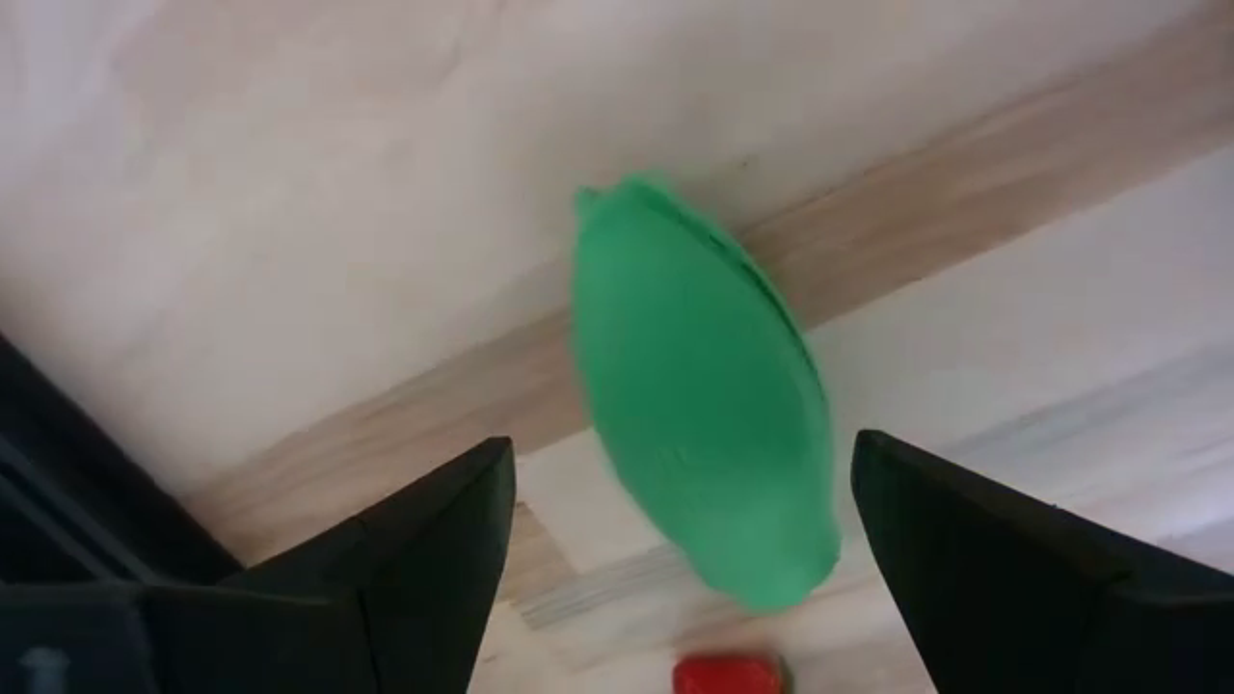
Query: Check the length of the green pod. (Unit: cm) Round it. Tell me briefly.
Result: Around 9 cm long.
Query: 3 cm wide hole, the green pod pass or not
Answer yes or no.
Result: no
